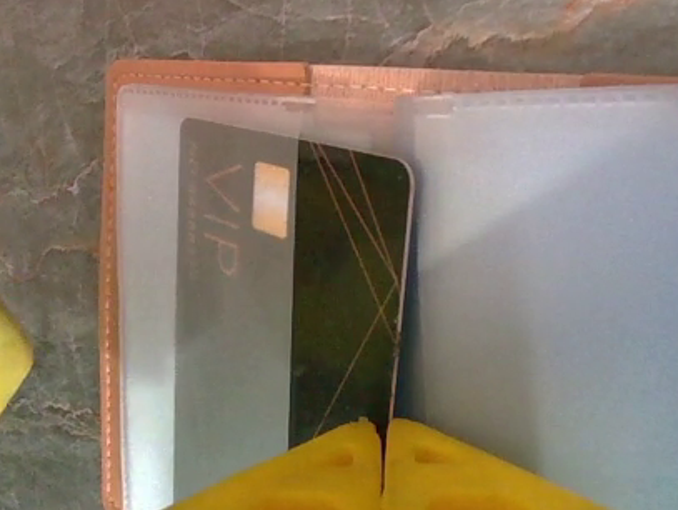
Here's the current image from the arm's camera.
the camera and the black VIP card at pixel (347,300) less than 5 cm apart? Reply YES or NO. NO.
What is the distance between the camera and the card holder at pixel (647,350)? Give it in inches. Somewhere near 3.1 in.
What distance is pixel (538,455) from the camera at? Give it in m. 0.090 m from the camera.
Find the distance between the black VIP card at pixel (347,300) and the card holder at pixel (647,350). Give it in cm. Looks like 4.4 cm.
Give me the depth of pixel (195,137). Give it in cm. It's roughly 12.8 cm from the lens.
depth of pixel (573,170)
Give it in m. Around 0.083 m.
